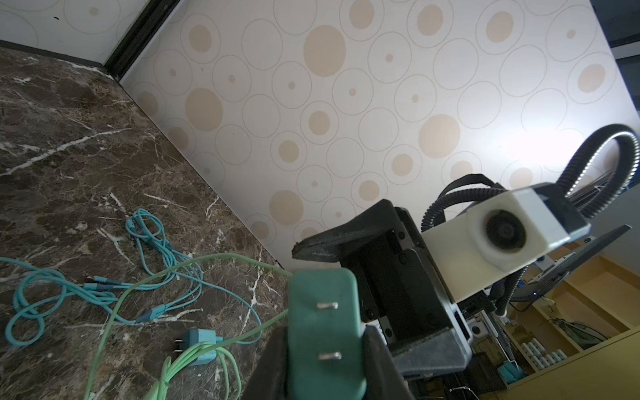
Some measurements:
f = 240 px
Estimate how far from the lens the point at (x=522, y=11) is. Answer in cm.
~53.6 cm
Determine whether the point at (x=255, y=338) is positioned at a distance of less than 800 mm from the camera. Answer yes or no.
yes
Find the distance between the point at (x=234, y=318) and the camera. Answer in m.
~0.461 m
